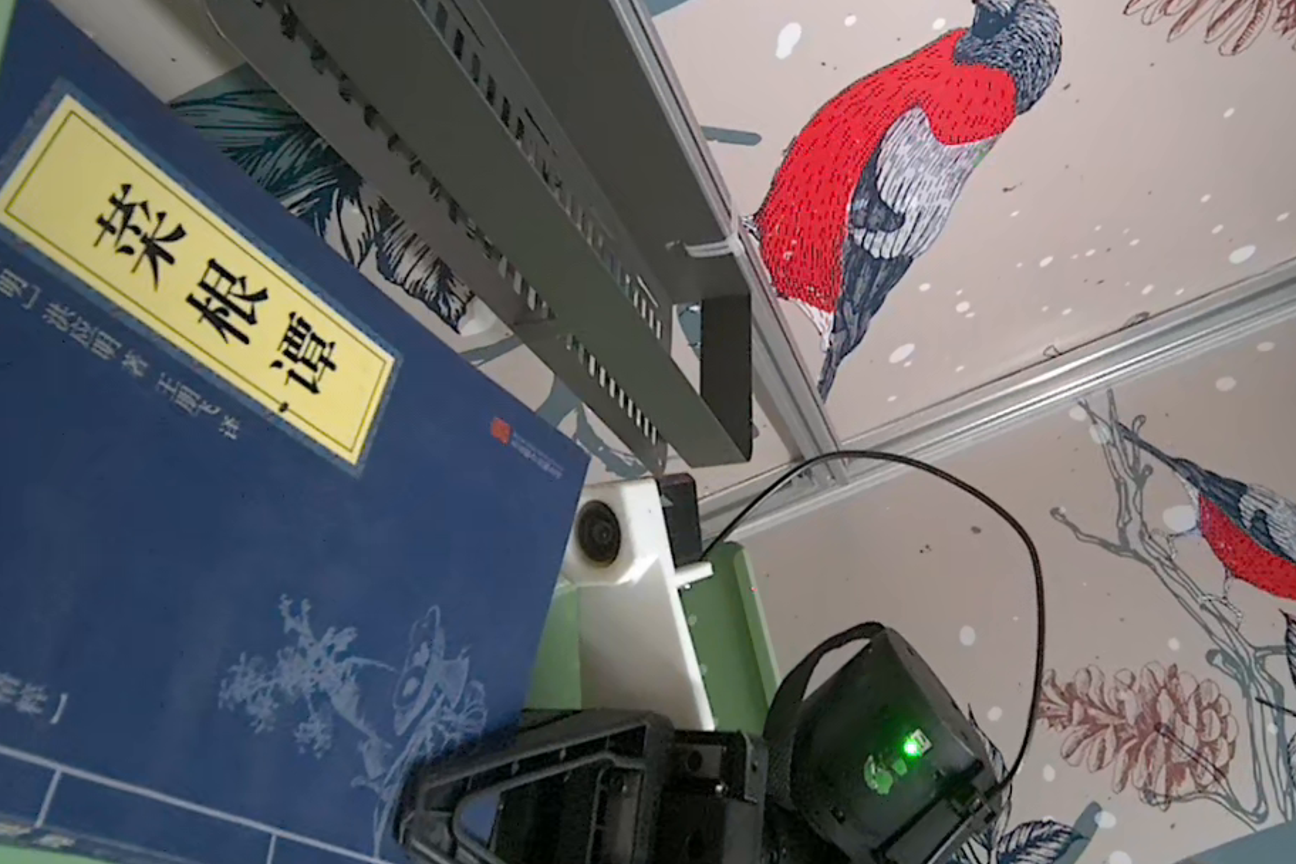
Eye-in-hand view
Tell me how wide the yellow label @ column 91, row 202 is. 2.8 centimeters.
